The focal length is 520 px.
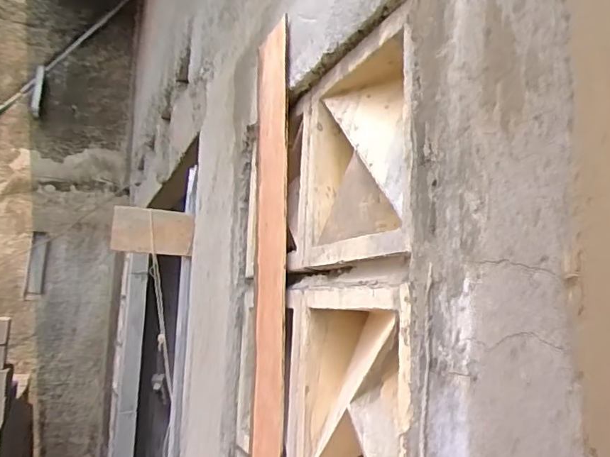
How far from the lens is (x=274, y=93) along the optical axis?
2.032 feet

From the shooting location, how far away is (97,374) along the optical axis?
2.65 m

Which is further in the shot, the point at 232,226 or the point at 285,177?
the point at 232,226

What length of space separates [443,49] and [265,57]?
1.187ft

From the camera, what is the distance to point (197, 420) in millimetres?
886

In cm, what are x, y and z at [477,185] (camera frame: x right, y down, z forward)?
(10.0, -2.5, 29.8)

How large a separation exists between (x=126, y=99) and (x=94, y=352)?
1.33 m

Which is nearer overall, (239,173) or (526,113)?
(526,113)

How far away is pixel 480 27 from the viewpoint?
30.6 centimetres

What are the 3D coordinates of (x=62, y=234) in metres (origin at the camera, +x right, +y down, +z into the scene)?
(-1.208, 0.030, 2.595)

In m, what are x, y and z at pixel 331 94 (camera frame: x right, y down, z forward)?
(0.027, -0.139, 0.534)

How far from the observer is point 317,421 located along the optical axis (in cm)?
50.6

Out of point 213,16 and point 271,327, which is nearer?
point 271,327

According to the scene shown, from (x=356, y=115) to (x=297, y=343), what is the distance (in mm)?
237

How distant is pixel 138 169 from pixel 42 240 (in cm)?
59.0

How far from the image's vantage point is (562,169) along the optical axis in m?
0.24

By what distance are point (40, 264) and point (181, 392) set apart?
6.242 ft

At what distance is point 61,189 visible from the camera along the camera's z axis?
2.70 metres

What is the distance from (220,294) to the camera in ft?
2.62

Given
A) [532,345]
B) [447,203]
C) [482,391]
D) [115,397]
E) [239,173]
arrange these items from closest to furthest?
[532,345]
[482,391]
[447,203]
[239,173]
[115,397]

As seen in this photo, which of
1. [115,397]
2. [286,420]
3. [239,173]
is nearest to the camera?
[286,420]

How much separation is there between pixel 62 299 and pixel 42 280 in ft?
0.52

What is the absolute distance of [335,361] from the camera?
0.52 m
